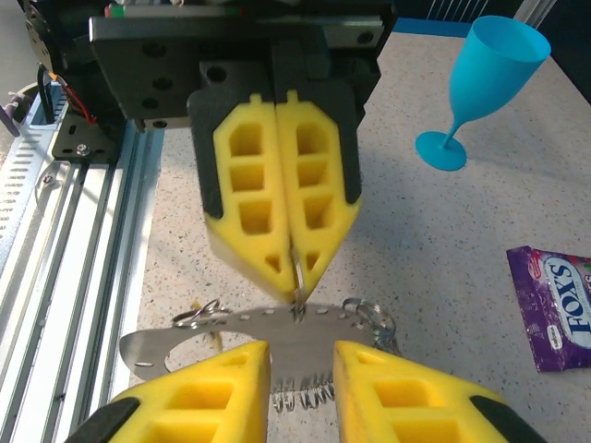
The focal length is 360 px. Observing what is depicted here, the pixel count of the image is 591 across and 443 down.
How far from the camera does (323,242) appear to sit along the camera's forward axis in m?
0.117

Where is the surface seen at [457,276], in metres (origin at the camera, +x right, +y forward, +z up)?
(0.178, 0.398, -0.057)

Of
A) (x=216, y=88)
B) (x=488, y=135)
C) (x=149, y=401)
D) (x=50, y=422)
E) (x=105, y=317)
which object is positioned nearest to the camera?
(x=149, y=401)

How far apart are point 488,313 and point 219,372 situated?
37.9 cm

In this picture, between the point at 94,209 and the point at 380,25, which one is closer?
the point at 380,25

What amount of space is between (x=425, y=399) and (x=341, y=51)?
125mm

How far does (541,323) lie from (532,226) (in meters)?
0.139

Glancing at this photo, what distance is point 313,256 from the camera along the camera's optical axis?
11.8 cm

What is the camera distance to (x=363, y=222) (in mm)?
422

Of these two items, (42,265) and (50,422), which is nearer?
(50,422)

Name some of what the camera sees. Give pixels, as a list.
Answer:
- flat silvery strip (231, 341)

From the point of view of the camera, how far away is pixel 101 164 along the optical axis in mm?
420

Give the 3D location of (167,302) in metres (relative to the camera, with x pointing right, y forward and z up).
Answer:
(-0.122, 0.341, -0.073)

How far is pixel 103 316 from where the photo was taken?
0.329 meters

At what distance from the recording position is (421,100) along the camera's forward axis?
0.569 m

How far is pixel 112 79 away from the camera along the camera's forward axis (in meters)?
0.117

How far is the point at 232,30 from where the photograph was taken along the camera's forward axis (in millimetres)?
116

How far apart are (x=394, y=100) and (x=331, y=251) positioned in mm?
507
